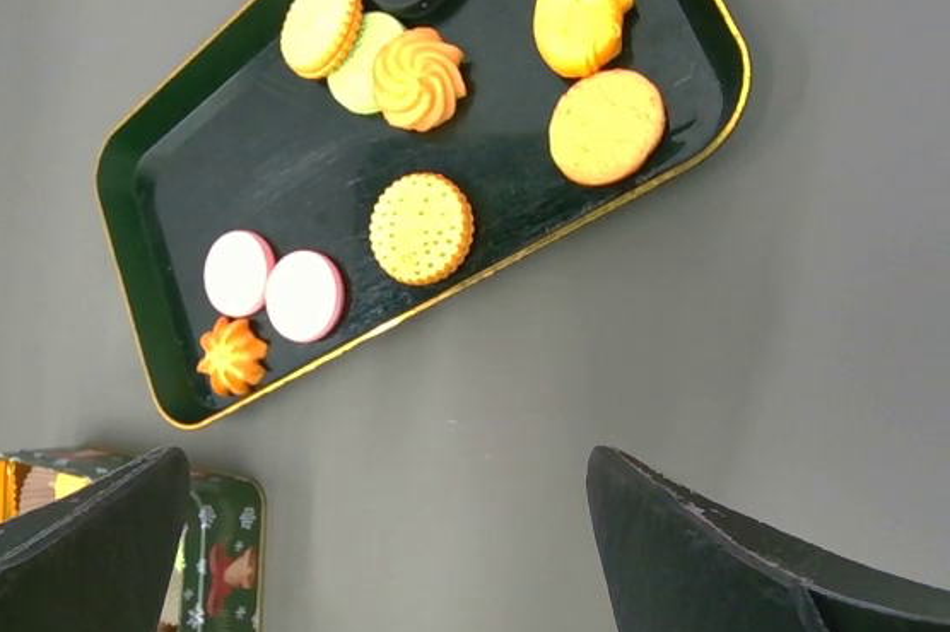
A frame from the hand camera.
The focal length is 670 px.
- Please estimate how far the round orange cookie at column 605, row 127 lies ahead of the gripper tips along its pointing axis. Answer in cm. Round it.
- about 15 centimetres
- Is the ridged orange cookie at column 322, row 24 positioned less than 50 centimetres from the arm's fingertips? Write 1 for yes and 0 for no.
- 1
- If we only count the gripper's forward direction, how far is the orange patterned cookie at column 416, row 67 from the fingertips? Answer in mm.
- about 200 millimetres
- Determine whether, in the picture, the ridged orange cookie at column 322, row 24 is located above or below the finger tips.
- above
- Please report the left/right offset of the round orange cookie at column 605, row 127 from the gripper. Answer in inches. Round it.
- 3 inches right
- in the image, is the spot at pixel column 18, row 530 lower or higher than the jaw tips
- lower
